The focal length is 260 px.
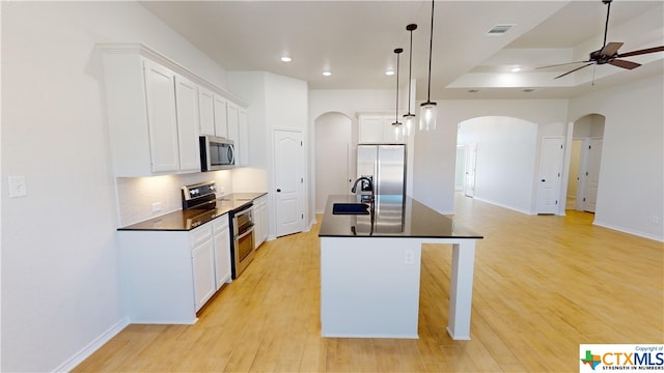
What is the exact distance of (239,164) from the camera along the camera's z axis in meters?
4.31

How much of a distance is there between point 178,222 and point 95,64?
1.46m

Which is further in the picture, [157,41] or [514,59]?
[514,59]

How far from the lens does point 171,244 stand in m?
2.32

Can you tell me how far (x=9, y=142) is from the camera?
1554mm

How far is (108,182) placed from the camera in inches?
87.3

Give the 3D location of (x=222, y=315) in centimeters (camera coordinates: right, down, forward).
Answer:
(-106, 126, 255)

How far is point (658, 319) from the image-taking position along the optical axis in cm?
246

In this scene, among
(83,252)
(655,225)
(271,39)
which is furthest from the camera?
(655,225)

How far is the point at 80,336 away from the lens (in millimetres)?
1959

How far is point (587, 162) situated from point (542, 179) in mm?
1848

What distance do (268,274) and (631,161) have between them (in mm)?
7231

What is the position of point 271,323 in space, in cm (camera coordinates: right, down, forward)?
(-56, 127, 242)

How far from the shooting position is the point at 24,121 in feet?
5.32

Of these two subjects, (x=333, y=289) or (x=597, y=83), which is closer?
(x=333, y=289)

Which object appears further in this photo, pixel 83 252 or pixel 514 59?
pixel 514 59

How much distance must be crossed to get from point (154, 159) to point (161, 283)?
112 cm

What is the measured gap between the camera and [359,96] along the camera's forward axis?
584 centimetres

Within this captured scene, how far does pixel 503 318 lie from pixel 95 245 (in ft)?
11.9

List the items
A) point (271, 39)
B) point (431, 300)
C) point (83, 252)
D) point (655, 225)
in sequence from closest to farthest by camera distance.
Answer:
1. point (83, 252)
2. point (431, 300)
3. point (271, 39)
4. point (655, 225)

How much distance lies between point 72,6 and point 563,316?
4.89 m

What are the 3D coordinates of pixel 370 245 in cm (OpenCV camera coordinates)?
(32, 48, 214)

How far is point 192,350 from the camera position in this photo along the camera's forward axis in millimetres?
2074
